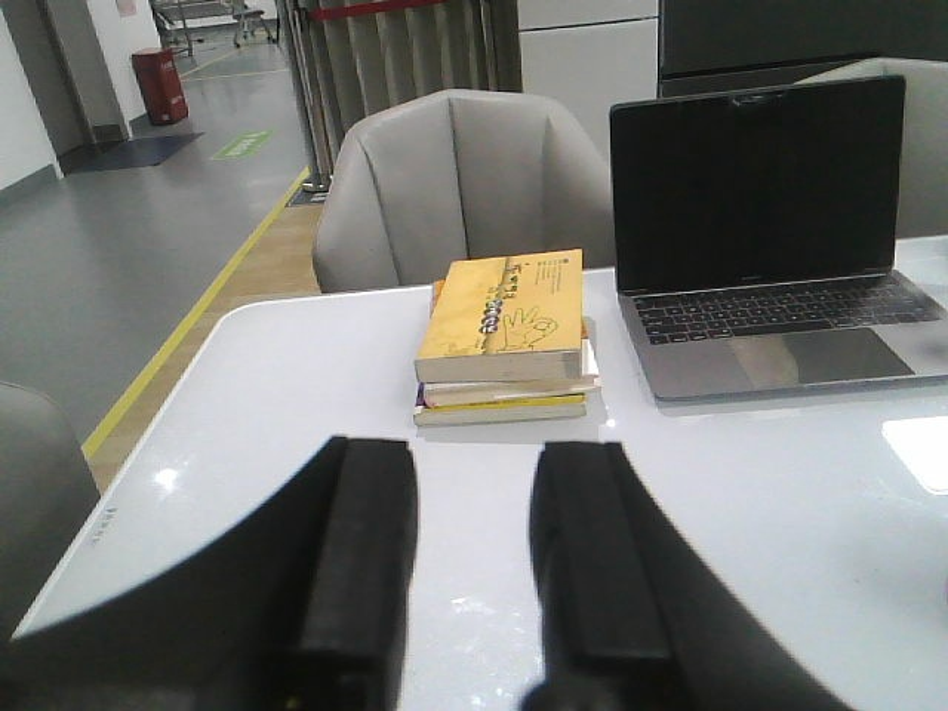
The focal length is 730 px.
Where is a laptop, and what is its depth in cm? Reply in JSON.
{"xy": [756, 199], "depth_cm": 78.1}
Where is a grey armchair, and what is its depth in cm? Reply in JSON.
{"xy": [459, 174], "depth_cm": 115.6}
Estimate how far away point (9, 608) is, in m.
0.69
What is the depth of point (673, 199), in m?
0.78
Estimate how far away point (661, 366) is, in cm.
67.9
